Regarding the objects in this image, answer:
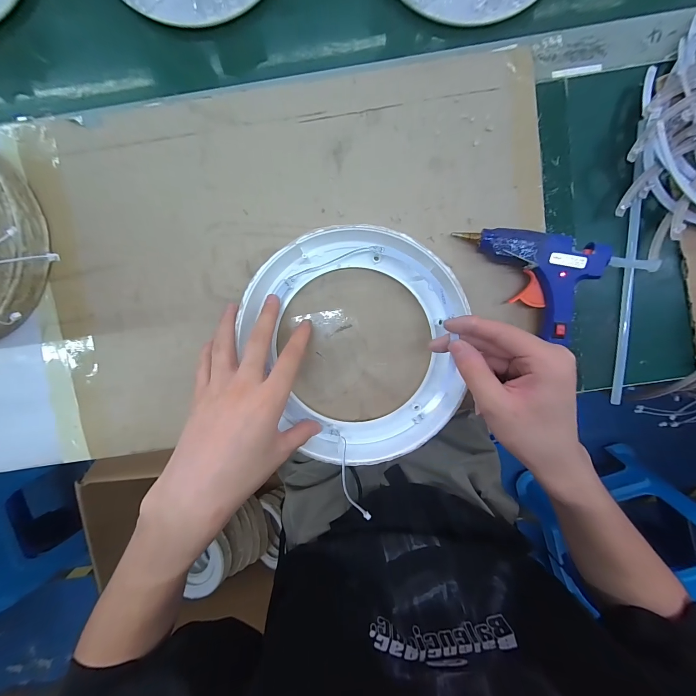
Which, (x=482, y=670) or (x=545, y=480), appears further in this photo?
(x=482, y=670)

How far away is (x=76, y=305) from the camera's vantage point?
1.037 feet

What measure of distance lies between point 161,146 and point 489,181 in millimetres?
317

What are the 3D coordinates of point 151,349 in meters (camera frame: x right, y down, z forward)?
(-0.203, 0.002, 0.319)

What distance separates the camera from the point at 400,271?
0.294 m

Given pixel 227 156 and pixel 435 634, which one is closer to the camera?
pixel 227 156

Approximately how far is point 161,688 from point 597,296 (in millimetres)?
500

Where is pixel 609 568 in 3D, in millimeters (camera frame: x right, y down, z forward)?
(234, 198, 275)

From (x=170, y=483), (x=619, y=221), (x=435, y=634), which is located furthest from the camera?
(x=435, y=634)

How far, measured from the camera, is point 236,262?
305mm

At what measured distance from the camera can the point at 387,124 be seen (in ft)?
0.946

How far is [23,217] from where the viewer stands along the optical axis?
277 millimetres

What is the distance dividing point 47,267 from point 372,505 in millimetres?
461

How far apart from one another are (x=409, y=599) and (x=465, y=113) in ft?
1.676

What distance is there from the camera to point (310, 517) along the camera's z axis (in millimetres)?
435

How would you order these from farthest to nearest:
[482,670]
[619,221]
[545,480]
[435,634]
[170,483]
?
[435,634] → [619,221] → [482,670] → [545,480] → [170,483]

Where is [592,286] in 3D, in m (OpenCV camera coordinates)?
(0.243, -0.061, 0.306)

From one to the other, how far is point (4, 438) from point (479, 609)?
697 mm

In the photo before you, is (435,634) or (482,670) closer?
(482,670)

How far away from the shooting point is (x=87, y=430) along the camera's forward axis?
32.7 cm

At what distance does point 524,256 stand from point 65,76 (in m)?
0.553

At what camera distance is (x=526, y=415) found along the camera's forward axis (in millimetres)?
220

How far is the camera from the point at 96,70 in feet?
1.216
